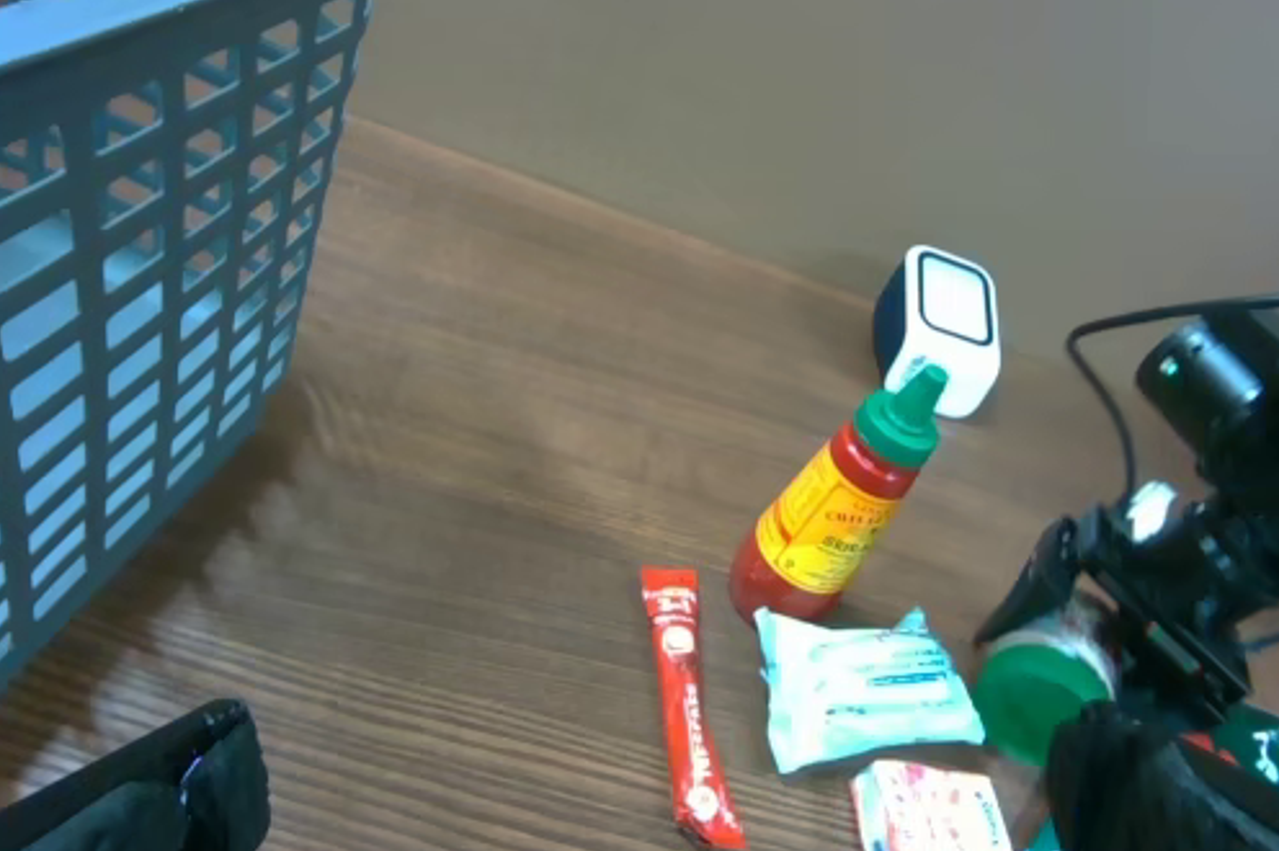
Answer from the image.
Prompt: Give your best guess for how wide the red sauce bottle is. Reply in plain English.
Response: My estimate is 4.9cm.

Prompt: Tell me which of the white barcode scanner and the red sauce bottle sits nearer to the lens. Reply in plain English.
Response: The nearer one is the red sauce bottle.

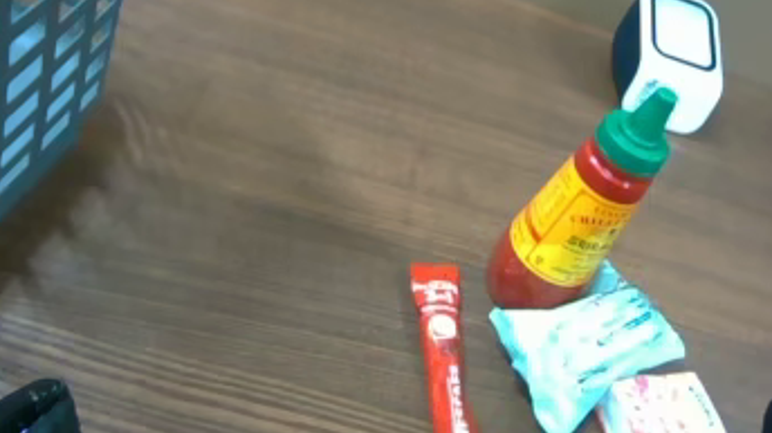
Prompt: Tell me which of the red sauce bottle and the white barcode scanner sits nearer to the lens. Reply in plain English.
Response: The nearer one is the red sauce bottle.

